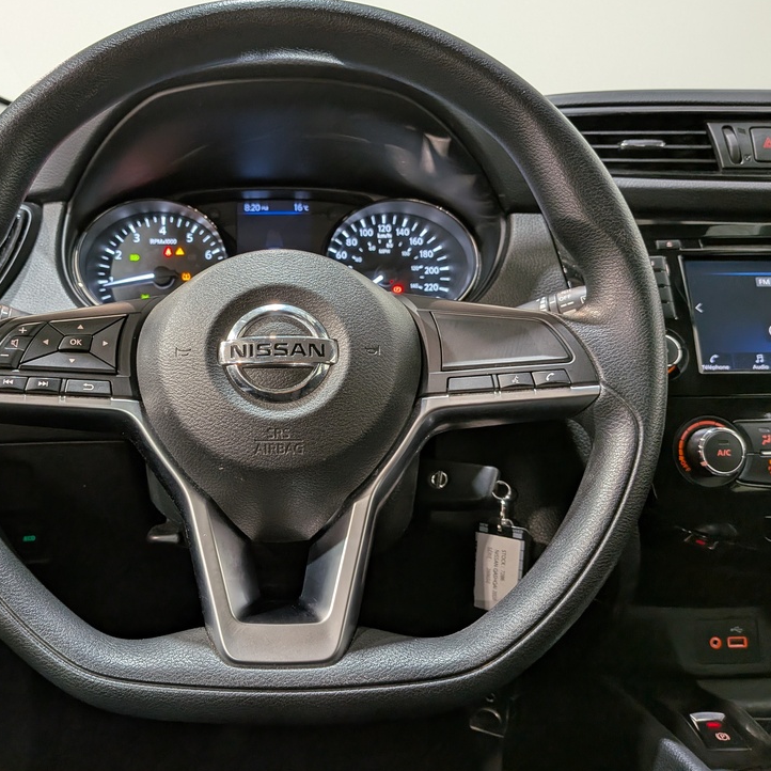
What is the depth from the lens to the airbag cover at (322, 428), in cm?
38.4
